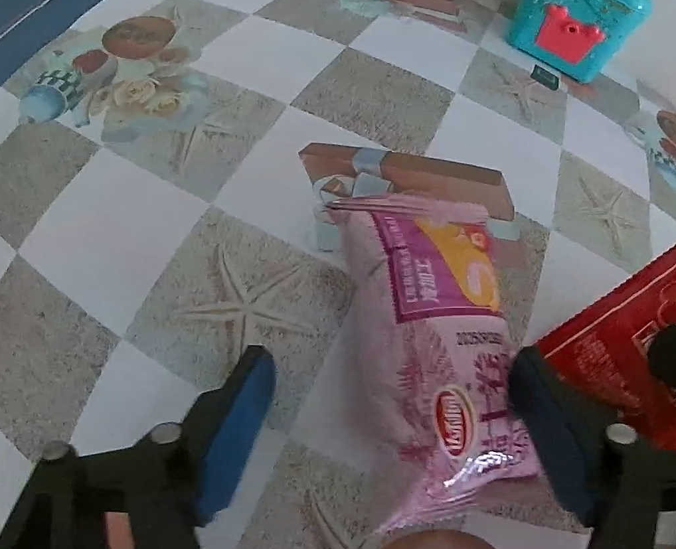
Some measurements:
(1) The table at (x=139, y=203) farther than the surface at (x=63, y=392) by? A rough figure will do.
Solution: 3 cm
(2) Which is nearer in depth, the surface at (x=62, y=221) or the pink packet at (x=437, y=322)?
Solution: the pink packet at (x=437, y=322)
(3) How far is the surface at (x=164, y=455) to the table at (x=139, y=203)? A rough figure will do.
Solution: 11 cm
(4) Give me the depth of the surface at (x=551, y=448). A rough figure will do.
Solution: 8 cm
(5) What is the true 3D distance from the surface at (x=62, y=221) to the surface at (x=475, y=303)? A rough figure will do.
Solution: 16 cm
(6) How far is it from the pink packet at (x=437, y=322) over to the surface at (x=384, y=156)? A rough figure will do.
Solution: 9 cm
